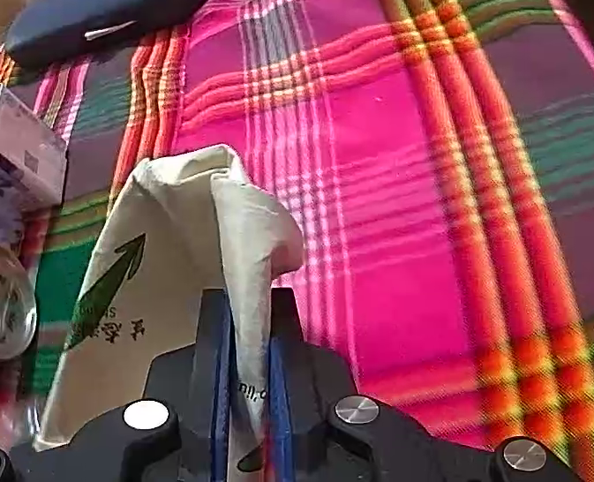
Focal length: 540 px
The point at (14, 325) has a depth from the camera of 185mm.
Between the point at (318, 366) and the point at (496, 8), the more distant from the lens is the point at (496, 8).
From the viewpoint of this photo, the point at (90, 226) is 213mm away.
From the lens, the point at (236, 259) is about 106mm away.
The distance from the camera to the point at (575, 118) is 156mm.
